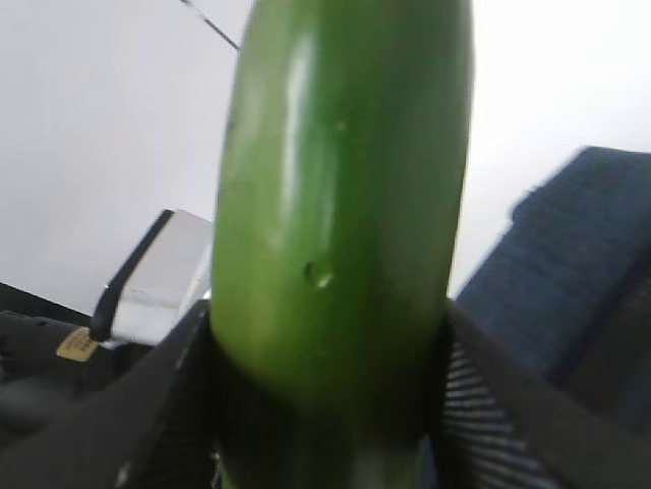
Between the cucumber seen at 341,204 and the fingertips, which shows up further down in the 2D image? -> The fingertips.
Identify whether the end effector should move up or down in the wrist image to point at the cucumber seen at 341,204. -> Up.
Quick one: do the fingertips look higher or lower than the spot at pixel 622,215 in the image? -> Lower.
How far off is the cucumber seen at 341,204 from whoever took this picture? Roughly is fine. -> 76 mm.
